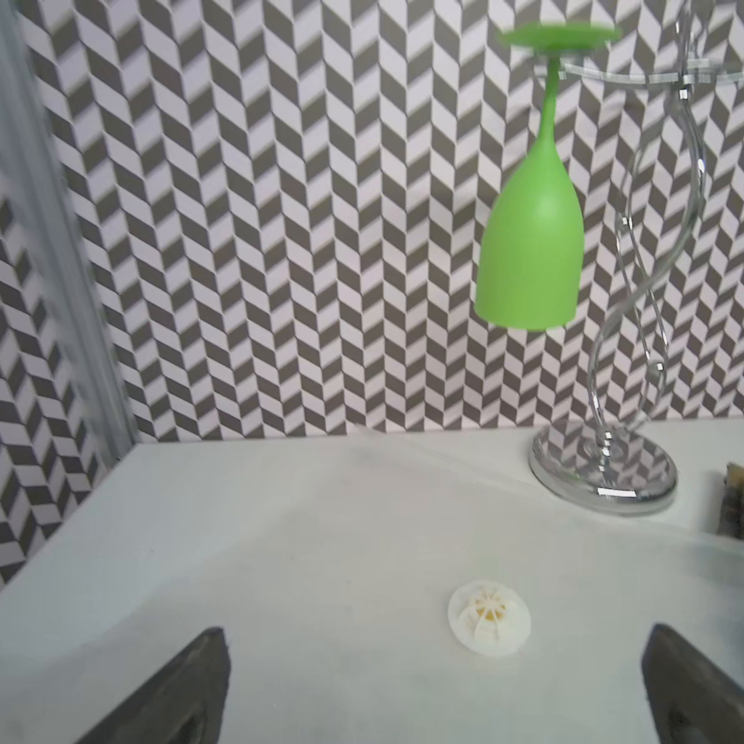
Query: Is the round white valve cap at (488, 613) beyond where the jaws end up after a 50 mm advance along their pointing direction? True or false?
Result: True.
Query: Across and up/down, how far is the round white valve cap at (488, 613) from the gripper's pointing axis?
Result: Right 59 mm and down 165 mm.
